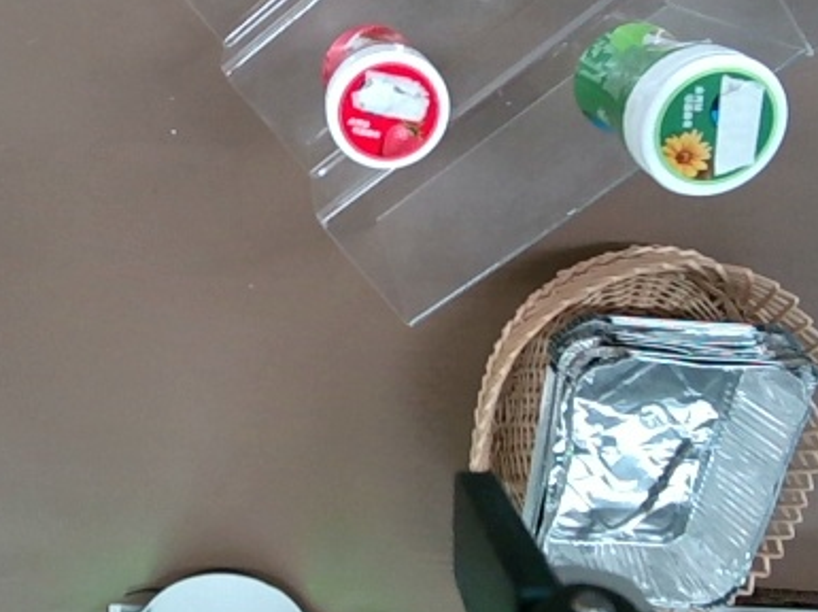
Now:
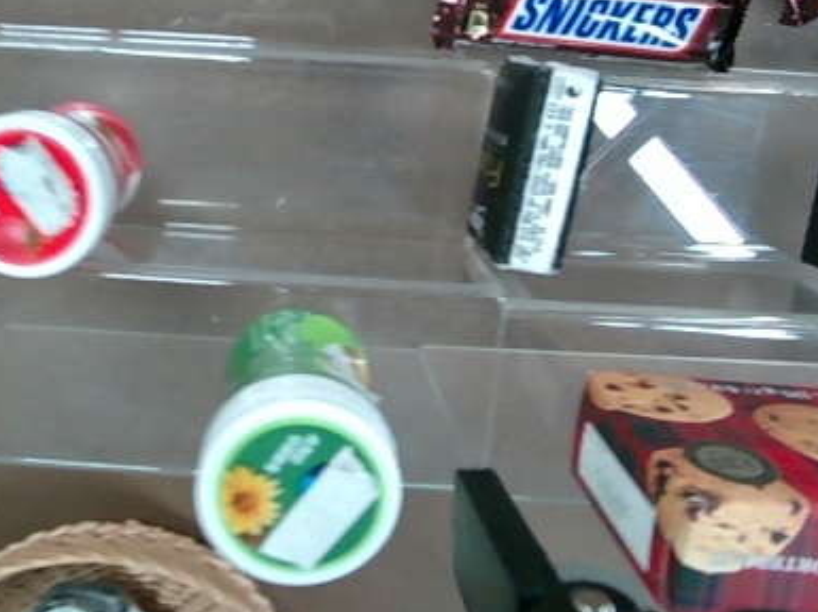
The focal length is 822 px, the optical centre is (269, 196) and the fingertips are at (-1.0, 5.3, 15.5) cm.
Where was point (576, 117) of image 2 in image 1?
out of view
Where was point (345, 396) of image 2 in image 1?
[696, 51]
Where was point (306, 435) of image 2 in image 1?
[693, 90]
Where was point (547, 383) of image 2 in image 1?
out of view
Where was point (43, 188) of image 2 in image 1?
[397, 94]
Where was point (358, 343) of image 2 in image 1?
[652, 24]
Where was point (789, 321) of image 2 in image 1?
out of view
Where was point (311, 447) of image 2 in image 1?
[701, 94]
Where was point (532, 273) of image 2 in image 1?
out of view
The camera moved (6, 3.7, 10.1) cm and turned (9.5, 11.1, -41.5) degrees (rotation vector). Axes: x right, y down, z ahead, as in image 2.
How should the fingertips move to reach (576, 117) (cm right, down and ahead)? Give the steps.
In image 1: out of view, so can't triangulate
Estimated depth ≈ 28.7 cm
Right of the camera = (x - centre x) × depth / focal length = (576 - 269) × 28.7 / 822 = 10.7 cm
Down from the camera = (y - centre y) × depth / focal length = (117 - 196) × 28.7 / 822 = -2.8 cm
Offset = (right, down, depth) - fingertips = (10.7, -2.8, 28.7) - (-1.0, 5.3, 15.5) = (11.7, -8.1, 13.2) cm
Is that point where the fingertips would close? no
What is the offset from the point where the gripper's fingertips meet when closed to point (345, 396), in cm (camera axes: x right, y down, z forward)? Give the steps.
In image 1: (696, 51)
Lens distortion: small
Without the rotation = (696, 51) rotated by (-9.5, -11.1, 41.5) degrees = (470, 428)
Parallax in x = 470 - 345 = 125 px
Pixels from centre = 470 - 269 = 201 px
Depth = (focal length × move right - pixels from centre × move ahead) / parallax = (822 × 6 - 201 × 10.1) / 125 = (4932 - 2030.1) / 125 = 2901.9 / 125 = 23.2 cm
Right of the camera = (x - centre x) × depth / focal length = (345 - 269) × 23.2 / 822 = 2.1 cm
Down from the camera = (y - centre y) × depth / focal length = (396 - 196) × 23.2 / 822 = 5.6 cm
Offset = (right, down, depth) - fingertips = (2.1, 5.6, 23.2) - (-1.0, 5.3, 15.5) = (3.1, 0.3, 7.7) cm
Is that point where the fingertips would close? no
